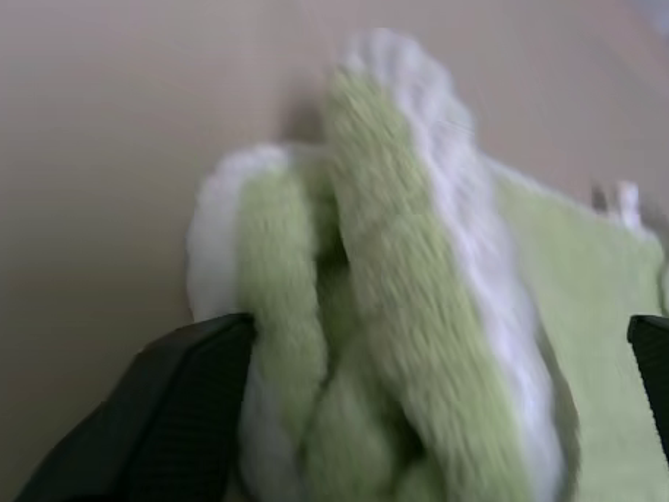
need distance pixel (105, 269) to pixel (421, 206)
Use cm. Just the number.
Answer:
5.2
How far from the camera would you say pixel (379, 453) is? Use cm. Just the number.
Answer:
8.1
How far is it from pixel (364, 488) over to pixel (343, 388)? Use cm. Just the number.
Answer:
1.5
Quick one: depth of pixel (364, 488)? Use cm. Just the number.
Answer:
8.0
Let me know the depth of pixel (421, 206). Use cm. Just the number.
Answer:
8.9
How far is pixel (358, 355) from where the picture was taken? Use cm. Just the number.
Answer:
9.0
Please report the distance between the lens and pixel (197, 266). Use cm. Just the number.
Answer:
10.2
